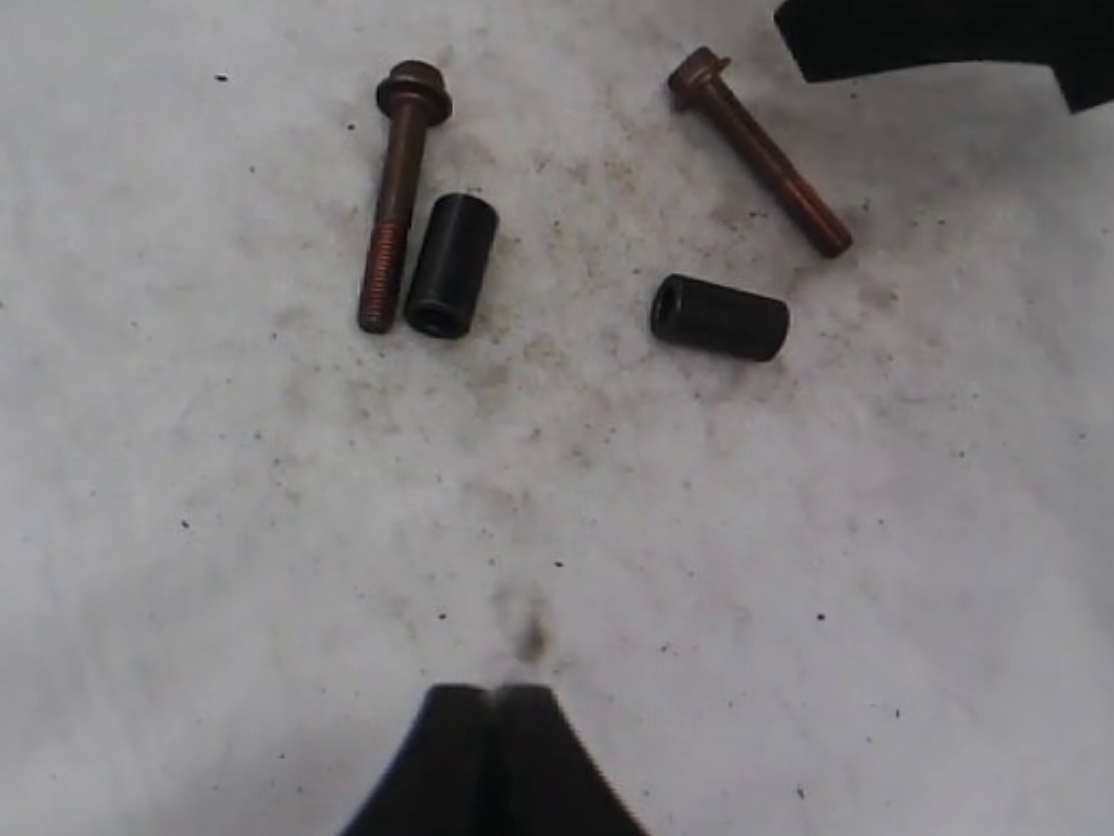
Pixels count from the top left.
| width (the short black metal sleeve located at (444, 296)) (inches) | 0.6 |
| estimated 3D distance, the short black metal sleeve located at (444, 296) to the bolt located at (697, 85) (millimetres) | 116 |
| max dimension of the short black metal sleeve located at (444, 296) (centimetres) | 3.8 |
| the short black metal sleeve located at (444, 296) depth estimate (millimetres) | 266 |
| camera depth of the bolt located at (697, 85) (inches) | 12.6 |
